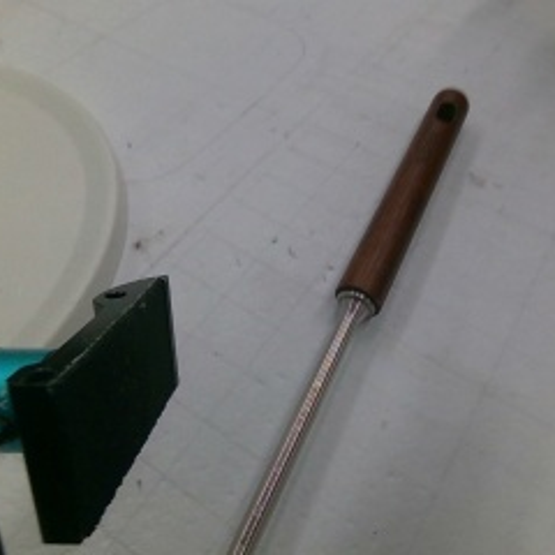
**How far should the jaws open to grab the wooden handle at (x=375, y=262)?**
roughly 1.6 centimeters

